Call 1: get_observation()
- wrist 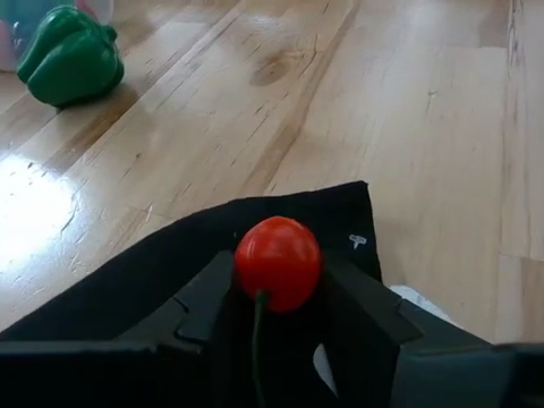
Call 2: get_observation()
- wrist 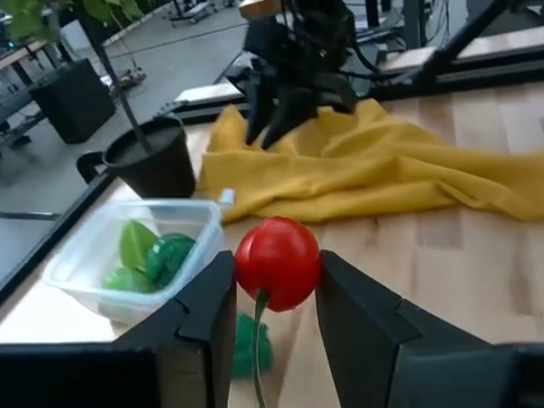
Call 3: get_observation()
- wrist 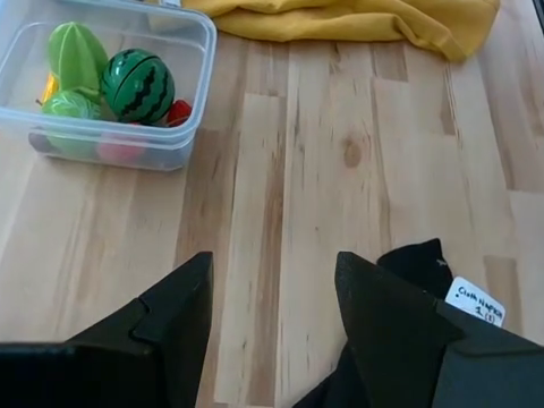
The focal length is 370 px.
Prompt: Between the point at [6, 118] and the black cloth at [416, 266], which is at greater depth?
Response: The black cloth at [416, 266], I'd say.

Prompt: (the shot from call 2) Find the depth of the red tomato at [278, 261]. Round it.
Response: 9 centimeters, roughly.

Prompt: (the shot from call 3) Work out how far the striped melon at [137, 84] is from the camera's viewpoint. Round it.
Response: I'd estimate 29 centimeters.

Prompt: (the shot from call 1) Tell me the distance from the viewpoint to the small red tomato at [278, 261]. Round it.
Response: 9 centimeters, roughly.

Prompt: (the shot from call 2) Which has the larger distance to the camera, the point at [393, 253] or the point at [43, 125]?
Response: That would be the point at [43, 125].

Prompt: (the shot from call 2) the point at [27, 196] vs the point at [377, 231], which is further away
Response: The point at [27, 196] sits farther back.

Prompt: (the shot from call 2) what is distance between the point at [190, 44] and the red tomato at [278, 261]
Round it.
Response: Roughly 504 centimeters.

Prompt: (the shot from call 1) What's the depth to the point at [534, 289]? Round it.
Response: Around 10 centimeters.

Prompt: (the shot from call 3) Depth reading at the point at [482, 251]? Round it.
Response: The camera is 34 centimeters from the point at [482, 251].

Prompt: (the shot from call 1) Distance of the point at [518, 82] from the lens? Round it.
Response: It's roughly 17 centimeters from the lens.

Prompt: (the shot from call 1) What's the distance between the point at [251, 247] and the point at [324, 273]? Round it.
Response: They're about 2 centimeters apart.

